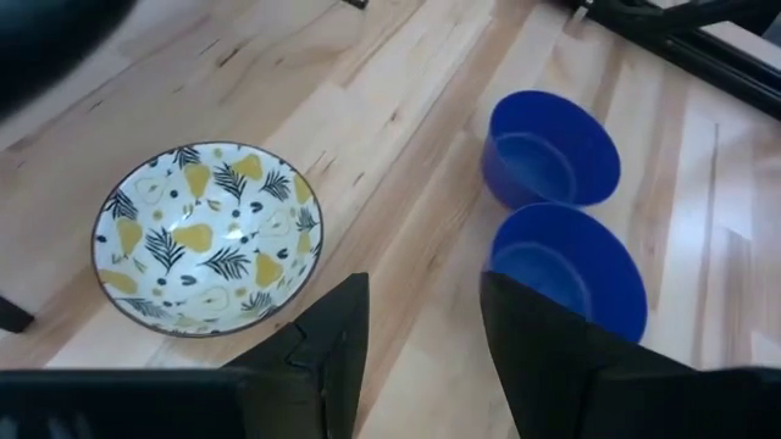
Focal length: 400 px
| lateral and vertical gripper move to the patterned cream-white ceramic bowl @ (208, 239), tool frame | Left: 0.137 m and down: 0.047 m. |
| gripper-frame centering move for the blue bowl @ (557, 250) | Right: 0.126 m and down: 0.079 m. |
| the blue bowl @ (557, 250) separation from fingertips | 0.254 m. |
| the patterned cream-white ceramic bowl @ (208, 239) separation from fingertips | 0.208 m. |
